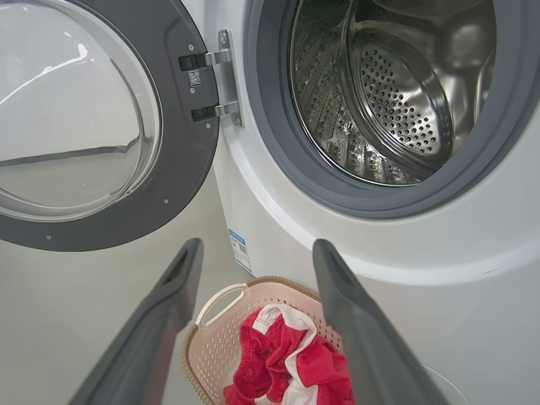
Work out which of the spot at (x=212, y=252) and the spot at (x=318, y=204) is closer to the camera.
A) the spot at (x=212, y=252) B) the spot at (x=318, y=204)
B)

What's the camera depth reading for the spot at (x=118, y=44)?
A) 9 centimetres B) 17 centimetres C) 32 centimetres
C)

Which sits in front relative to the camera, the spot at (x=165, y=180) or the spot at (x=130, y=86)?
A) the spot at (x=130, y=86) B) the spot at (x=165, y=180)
A)

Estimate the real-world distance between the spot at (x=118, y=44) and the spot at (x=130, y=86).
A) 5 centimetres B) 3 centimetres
A)

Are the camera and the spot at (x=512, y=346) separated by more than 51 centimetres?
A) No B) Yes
A)

